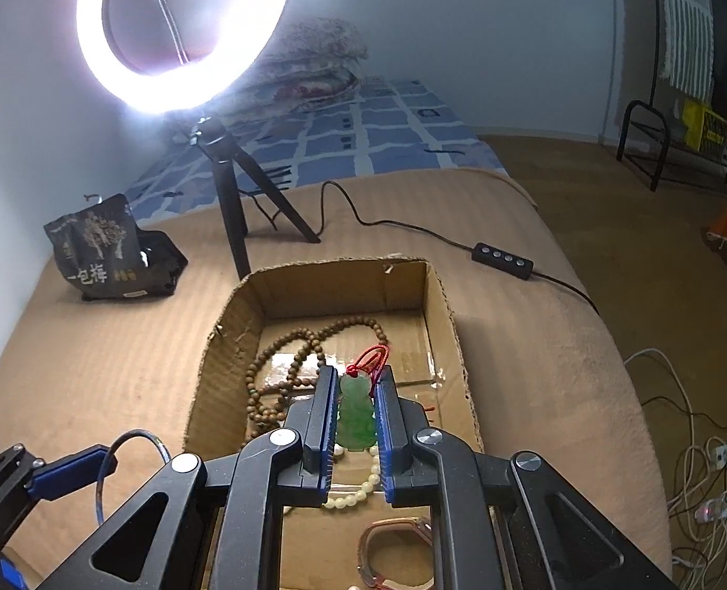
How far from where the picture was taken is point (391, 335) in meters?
0.28

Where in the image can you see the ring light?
(182, 23)

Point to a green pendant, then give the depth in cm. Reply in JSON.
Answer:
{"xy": [356, 417], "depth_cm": 11.2}

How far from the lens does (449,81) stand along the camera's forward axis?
4.073ft

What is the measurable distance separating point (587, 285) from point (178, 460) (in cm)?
92.0

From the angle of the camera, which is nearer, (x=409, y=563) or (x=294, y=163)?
(x=409, y=563)

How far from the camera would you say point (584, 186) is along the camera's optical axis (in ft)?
3.40

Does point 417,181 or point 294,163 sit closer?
point 417,181

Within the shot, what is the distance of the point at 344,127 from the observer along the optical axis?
2.452ft

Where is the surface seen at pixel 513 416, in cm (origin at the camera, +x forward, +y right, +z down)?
(21.8, 11.7, 9.4)

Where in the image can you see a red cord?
(373, 359)

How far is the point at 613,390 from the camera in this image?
0.21 m

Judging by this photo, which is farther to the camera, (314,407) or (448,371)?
(448,371)

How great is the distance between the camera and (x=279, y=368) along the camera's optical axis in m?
0.27

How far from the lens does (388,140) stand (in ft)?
2.12

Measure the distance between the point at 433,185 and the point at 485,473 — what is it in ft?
1.49

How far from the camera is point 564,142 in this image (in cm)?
134.7

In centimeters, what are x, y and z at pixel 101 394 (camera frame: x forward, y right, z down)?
(26.4, -29.8, 11.5)

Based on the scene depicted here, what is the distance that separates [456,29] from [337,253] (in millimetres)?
1406

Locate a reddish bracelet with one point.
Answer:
(393, 556)

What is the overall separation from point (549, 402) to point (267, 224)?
1.355 ft
